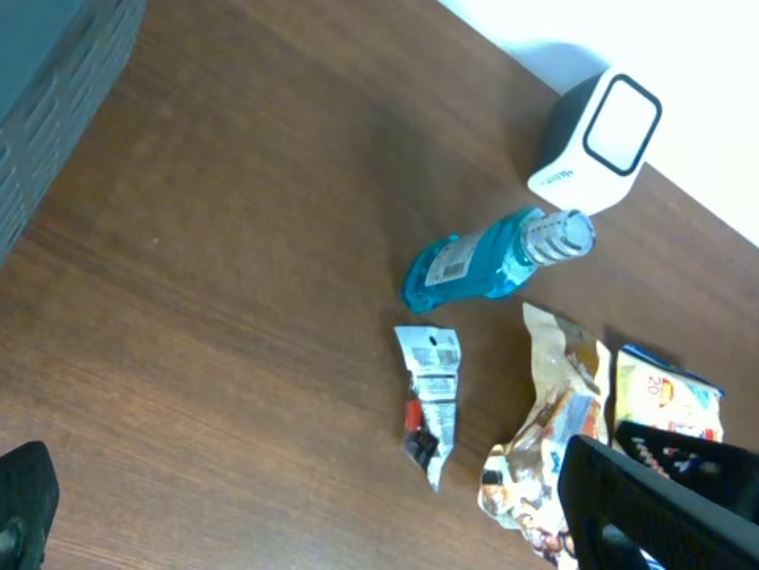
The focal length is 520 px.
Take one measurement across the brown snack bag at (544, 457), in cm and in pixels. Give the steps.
Actual size ≈ 20.8 cm
Edge pixels: (525, 539), (576, 325)
Size in pixels = √((576 - 525)² + (539 - 325)²) = 220 px
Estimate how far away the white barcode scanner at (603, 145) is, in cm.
51.0
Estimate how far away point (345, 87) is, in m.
0.481
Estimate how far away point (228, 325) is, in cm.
40.7
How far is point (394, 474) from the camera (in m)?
0.443
